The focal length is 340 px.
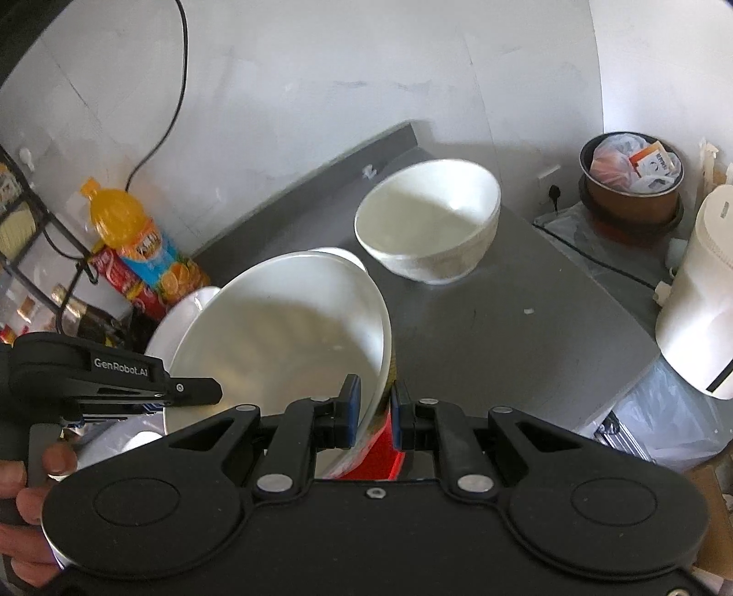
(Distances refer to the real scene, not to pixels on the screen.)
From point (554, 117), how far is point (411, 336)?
642mm

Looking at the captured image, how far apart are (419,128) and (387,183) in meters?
0.249

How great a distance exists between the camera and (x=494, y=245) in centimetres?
36.2

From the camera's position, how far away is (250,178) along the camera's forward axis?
1.650 feet

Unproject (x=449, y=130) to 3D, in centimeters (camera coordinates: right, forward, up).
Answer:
(13.6, 56.7, 31.7)

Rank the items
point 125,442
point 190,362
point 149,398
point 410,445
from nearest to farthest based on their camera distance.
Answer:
point 410,445, point 149,398, point 190,362, point 125,442

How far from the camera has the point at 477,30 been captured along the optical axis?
440 millimetres

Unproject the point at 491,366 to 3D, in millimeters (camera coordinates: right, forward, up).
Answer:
(102, 285, -56)

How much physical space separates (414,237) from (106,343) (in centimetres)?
49.1

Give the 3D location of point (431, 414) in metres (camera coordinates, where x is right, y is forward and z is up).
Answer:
(0.016, 0.095, -0.033)

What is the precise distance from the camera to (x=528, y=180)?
713 millimetres

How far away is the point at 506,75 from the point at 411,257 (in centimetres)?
50.8

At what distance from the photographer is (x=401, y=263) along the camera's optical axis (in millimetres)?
304

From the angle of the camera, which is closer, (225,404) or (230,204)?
(225,404)

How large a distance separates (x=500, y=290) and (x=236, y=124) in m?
0.436

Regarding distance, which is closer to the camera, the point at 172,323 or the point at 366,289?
the point at 366,289

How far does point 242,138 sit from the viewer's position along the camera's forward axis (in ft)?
1.492

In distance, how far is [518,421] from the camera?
0.259 ft

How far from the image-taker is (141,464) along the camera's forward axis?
0.171 feet

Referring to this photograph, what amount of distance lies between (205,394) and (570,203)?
92.9cm

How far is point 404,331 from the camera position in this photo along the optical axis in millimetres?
343

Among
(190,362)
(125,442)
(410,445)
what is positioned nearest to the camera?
(410,445)

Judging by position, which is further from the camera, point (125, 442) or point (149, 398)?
point (125, 442)
